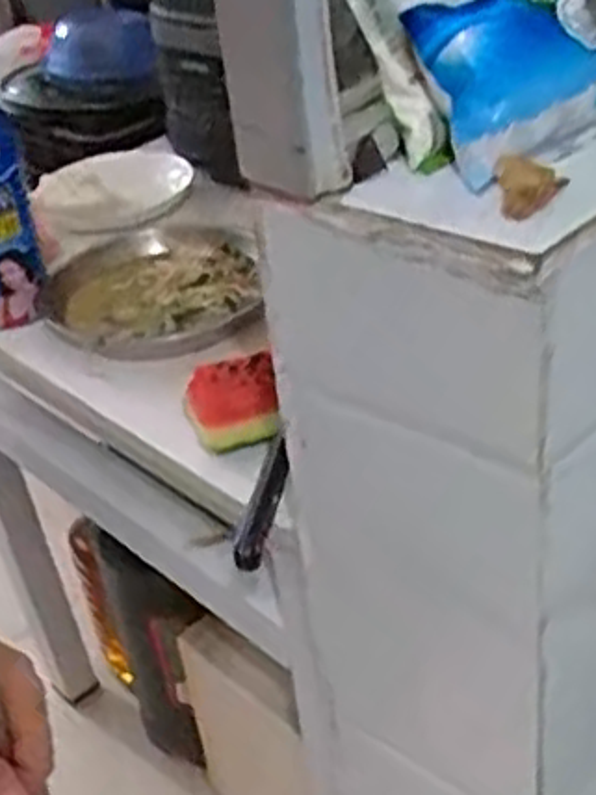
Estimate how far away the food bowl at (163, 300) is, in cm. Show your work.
Opposite edges: (42, 320), (256, 265)
True size ≈ 20.1 cm
Size in pixels = √((256 - 42)² + (320 - 265)²) = 221 px
Focal length ≈ 1090 px
Depth = focal length · true size / size in pixels = 1090 · 20.1 / 221 = 99.1 cm
